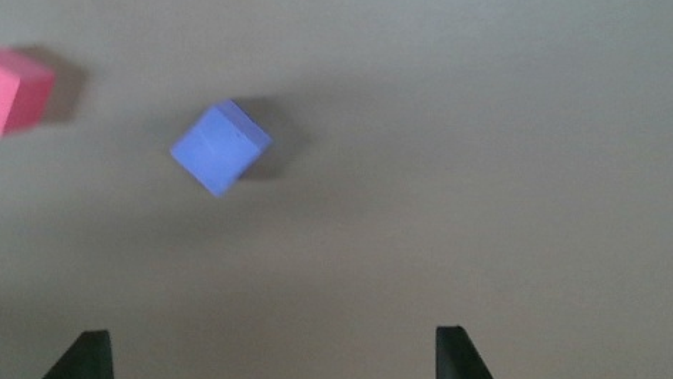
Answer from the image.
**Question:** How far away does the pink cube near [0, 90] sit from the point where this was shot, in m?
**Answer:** Measured from the camera, the pink cube near [0, 90] is 0.490m away.

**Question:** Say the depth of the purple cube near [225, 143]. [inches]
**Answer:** The purple cube near [225, 143] has a depth from the camera of 18.9in.

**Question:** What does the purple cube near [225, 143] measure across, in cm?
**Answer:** From the image, the width of the purple cube near [225, 143] is estimated at 7.4cm.

